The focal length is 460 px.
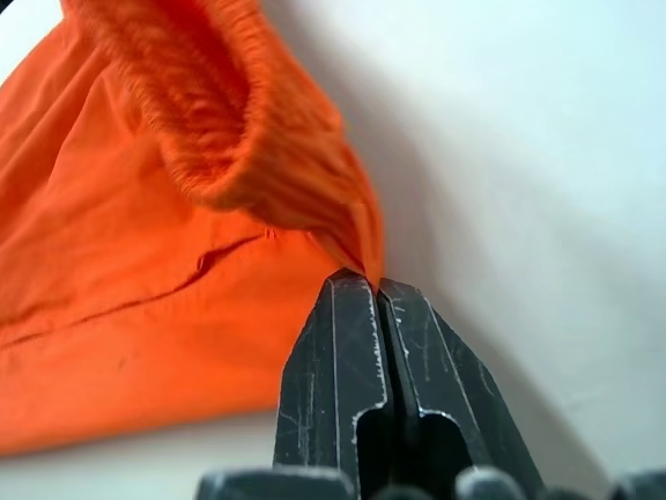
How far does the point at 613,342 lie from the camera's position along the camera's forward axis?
8.0cm

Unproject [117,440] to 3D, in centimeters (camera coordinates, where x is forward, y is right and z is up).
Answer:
(13.5, -6.5, -5.7)

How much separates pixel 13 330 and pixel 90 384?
0.198 feet

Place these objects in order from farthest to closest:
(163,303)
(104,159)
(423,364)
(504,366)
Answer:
(104,159), (163,303), (504,366), (423,364)

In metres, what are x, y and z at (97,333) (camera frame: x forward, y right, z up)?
(0.148, -0.077, -0.027)

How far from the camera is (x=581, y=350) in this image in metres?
0.082

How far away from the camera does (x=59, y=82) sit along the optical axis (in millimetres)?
222

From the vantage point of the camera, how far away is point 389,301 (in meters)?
0.075

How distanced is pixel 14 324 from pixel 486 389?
0.602 ft

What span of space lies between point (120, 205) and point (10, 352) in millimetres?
69

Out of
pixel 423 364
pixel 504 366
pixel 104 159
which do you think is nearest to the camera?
pixel 423 364

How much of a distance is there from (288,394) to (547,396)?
1.96 inches

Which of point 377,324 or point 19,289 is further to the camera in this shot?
point 19,289

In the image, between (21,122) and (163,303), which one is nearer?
(163,303)

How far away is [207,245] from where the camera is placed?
13.6 cm

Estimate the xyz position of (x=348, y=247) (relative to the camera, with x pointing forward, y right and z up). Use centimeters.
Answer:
(9.1, 0.3, 0.1)

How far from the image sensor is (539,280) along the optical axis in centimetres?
9.0

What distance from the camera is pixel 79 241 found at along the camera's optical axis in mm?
173

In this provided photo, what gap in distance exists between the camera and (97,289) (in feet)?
0.516

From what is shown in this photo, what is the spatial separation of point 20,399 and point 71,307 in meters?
0.035

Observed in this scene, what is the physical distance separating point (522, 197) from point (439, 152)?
0.97 inches

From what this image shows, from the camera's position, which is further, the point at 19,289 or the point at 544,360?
the point at 19,289

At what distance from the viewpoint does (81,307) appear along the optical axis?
15.8cm
